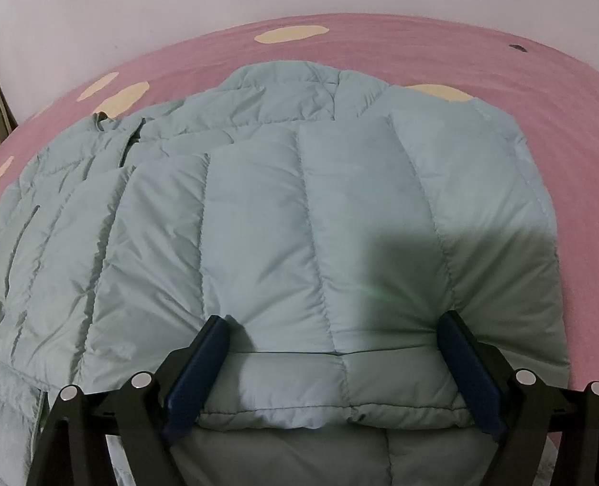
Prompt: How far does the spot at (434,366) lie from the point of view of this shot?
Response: ~8.6 centimeters.

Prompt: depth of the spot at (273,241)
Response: ~11.8 centimeters.

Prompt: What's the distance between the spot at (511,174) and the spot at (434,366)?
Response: ~9.6 centimeters.

